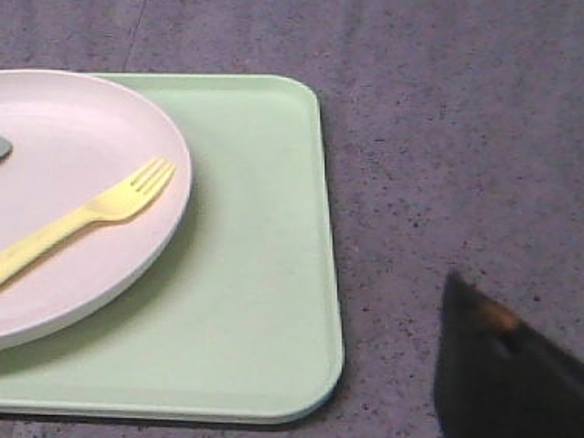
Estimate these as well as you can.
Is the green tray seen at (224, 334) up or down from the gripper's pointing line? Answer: down
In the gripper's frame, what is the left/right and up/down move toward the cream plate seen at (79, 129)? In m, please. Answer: left 0.079 meters, down 0.091 meters
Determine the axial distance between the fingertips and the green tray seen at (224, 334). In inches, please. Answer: 8.2 inches
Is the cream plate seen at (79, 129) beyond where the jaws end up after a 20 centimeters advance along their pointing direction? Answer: yes
